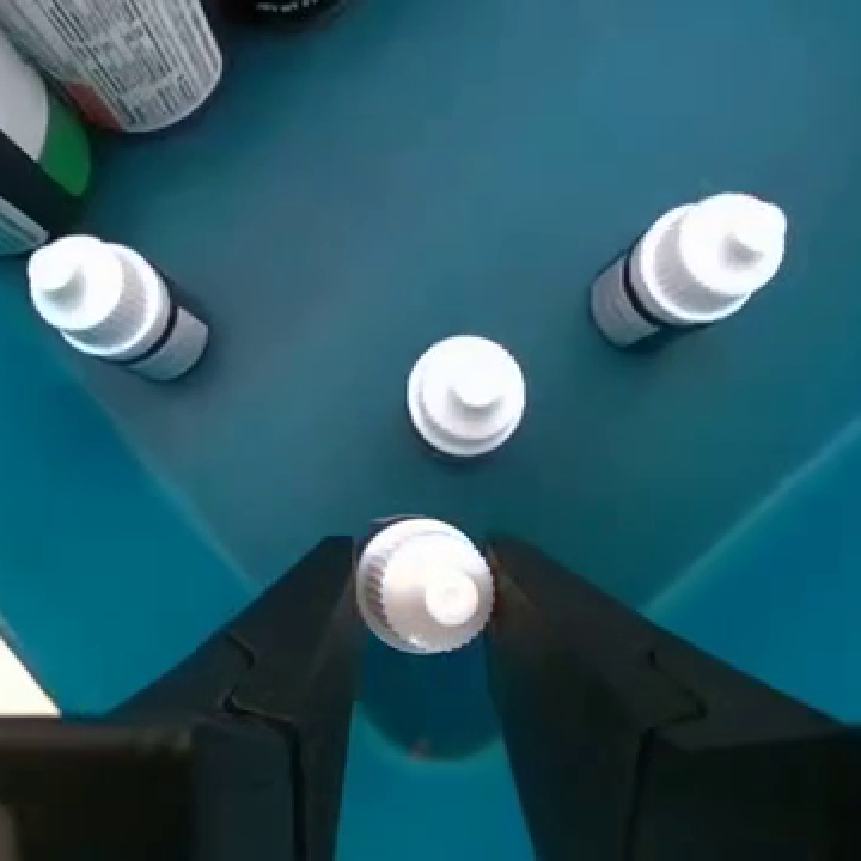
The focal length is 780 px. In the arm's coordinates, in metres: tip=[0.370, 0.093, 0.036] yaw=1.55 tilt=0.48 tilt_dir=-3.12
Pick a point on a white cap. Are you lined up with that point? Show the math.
White cap: pixel (422, 572)
Spot straight below the gripper: (426, 572)
Error right in the picture ≈ -0.002 m
Error up in the picture ≈ 0.001 m
Picture right, in the arm's axes = (cos(yaw), sin(yaw)) = (cos(1.55), sin(1.55)) = (0.021, 1.000)
Picture up, in the arm's axes = (-sin(yaw), cos(yaw)) = (-1.000, 0.021)
Move = error right * picture right + error up * picture up = -0.002 * (0.021, 1.000) + 0.001 * (-1.000, 0.021) = (-0.001, -0.002) m
New position = tip + move = (0.370, 0.093) + (-0.001, -0.002) = (0.369, 0.091) m
Length of the move = sqrt((-0.001)^2 + (-0.002)^2) = 0.002 m
Lined up (within 0.02 m)? 0.002 < 0.02, so yes
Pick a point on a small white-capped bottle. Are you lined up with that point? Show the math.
Small white-capped bottle: pixel (701, 261)
Spot straight below the gripper: (426, 572)
Error right in the picture ≈ 0.037 m
Error up in the picture ≈ 0.042 m
Picture right, in the arm's axes = (cos(yaw), sin(yaw)) = (cos(1.55), sin(1.55)) = (0.021, 1.000)
Picture up, in the arm's axes = (-sin(yaw), cos(yaw)) = (-1.000, 0.021)
Move = error right * picture right + error up * picture up = 0.037 * (0.021, 1.000) + 0.042 * (-1.000, 0.021) = (-0.041, 0.038) m
New position = tip + move = (0.370, 0.093) + (-0.041, 0.038) = (0.329, 0.131) m
Length of the move = sqrt((-0.041)^2 + 0.038^2) = 0.056 m
Lined up (within 0.02 m)? 0.056 >= 0.02, so no
